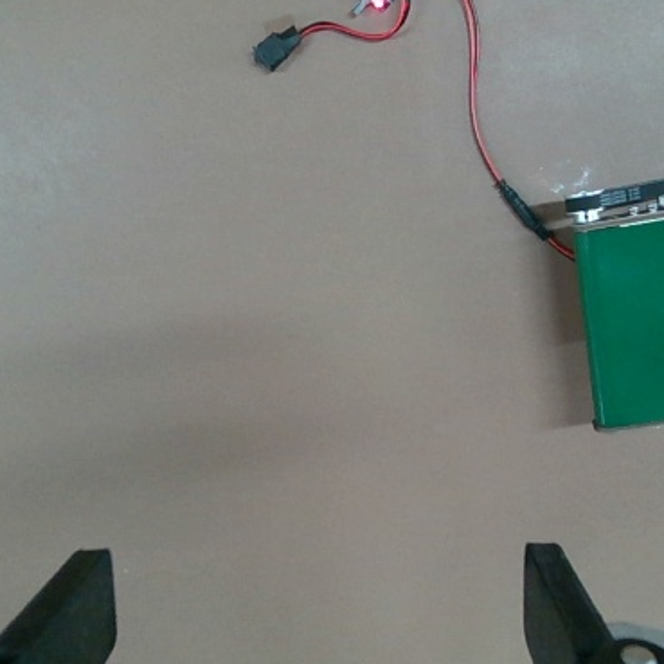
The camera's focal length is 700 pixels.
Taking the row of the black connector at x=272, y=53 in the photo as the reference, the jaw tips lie below it.
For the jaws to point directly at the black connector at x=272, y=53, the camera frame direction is up.
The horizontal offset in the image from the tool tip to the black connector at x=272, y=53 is 6 centimetres to the left.
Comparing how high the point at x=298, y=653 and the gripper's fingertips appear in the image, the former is lower.
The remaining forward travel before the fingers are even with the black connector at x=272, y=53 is 39 centimetres.
